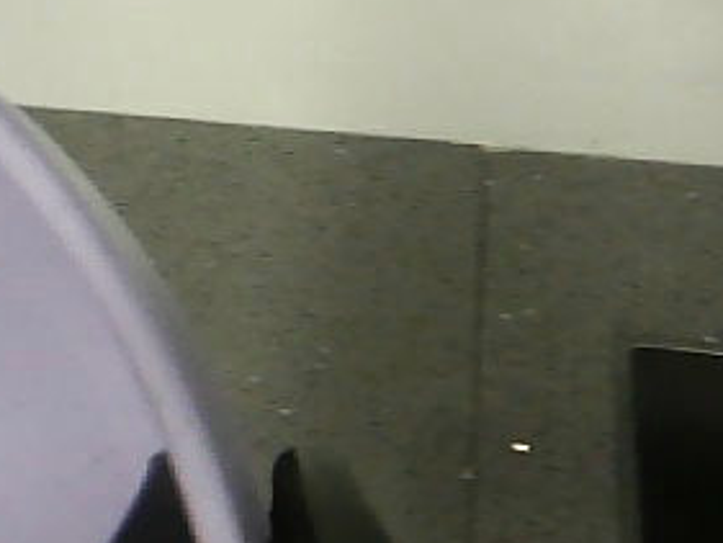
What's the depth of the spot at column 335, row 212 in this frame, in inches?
Somewhere near 22.4 in.
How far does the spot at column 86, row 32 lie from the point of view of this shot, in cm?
Somewhere near 56.4 cm.
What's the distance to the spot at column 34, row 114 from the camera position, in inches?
24.0 in, roughly.
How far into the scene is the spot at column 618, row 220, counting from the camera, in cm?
56.6 cm, roughly.
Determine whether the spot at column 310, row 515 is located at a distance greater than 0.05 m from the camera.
Yes.
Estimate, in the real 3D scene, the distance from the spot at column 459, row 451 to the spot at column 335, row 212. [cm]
Somewhere around 12.9 cm.
